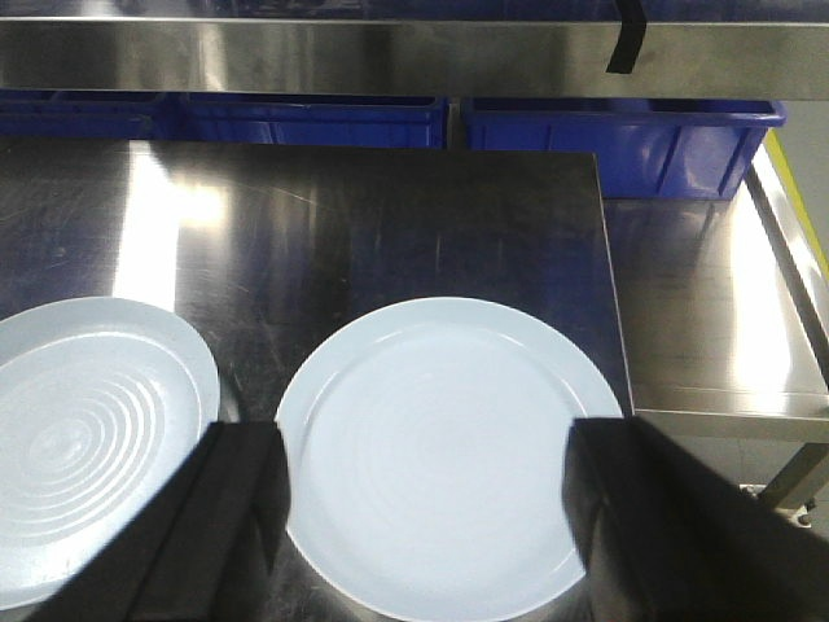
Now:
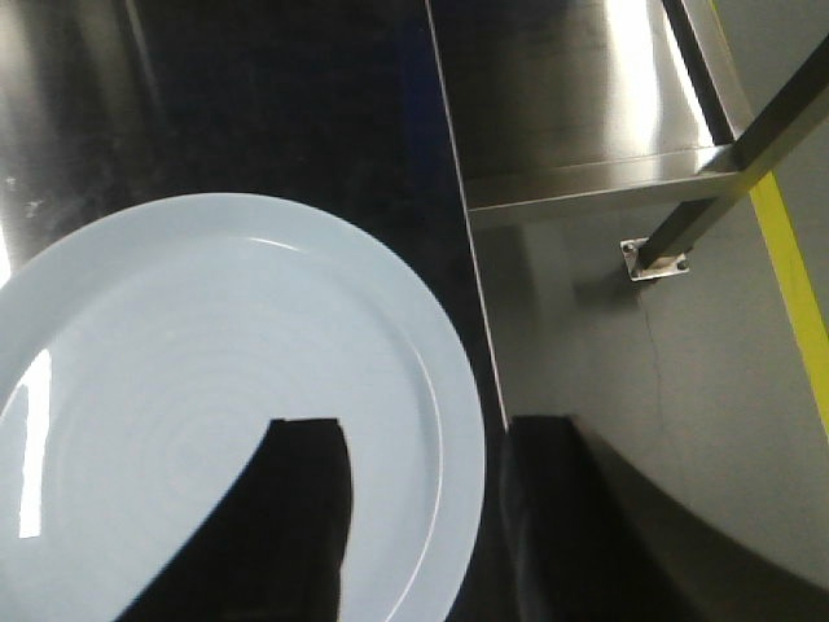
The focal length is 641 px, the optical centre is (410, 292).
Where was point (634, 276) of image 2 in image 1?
hidden
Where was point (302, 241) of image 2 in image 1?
[514, 334]
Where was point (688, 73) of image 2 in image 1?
[807, 334]
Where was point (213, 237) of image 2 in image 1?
[459, 323]
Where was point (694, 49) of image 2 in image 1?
[812, 316]
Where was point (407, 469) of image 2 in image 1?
hidden
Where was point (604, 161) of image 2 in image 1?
[724, 390]
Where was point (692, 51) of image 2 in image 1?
[810, 317]
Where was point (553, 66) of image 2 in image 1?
[681, 308]
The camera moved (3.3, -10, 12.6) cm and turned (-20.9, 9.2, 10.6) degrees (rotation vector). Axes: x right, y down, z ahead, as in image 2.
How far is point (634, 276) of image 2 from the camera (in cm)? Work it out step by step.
Same point in image 1: hidden, so can't triangulate
Estimated depth ≈ 107.3 cm
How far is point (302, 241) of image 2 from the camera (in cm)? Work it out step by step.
Same point in image 1: (514, 334)
Lens distortion: small
Corrected for the turn = (514, 334) rotated by (20.9, -9.2, -10.6) degrees = (396, 85)
Shift in y = 85 − 241 = -156 px
Pixels from centre = 85 − 292 = -207 px
Depth = (focal length × move down − pixels from centre × move ahead) / shift = (641 × (-10) − (-207) × 12.6) / (-156) = (-6410 − (-2608.2)) / (-156) = -3801.8 / (-156) = 24.4 cm
